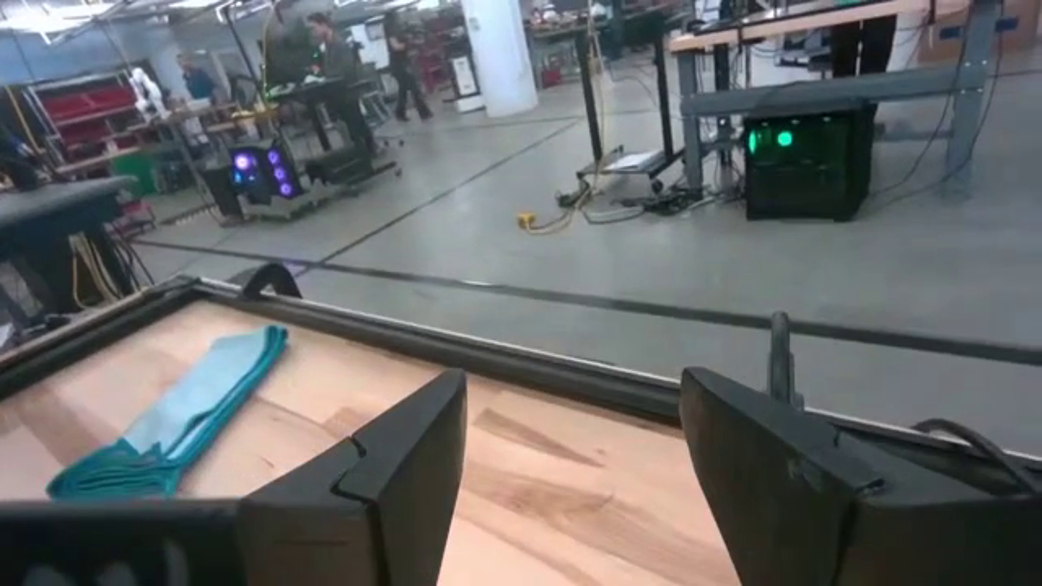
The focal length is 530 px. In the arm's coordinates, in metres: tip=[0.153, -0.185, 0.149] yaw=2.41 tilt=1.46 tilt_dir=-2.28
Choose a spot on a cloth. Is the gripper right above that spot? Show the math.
Cloth: pixel (135, 469)
Spot straight below the gripper: below the image
Gap right in the image ≈ -0.327 m
Gap up in the image ≈ 0.192 m
Image right, in the arm's axes = (cos(yaw), sin(yaw)) = (cos(2.41), sin(2.41)) = (-0.744, 0.668)
Image up, in the arm's axes = (-sin(yaw), cos(yaw)) = (-0.668, -0.744)
Move = gap right × image right + gap up × image up = -0.327 × (-0.744, 0.668) + 0.192 × (-0.668, -0.744) = (0.115, -0.361) m
New position = tip + move = (0.153, -0.185) + (0.115, -0.361) = (0.268, -0.546) m
Distance to move = √(0.115² + (-0.361)²) = 0.379 m
Lined up (within 0.02 m)? 0.379 ≥ 0.02, so no
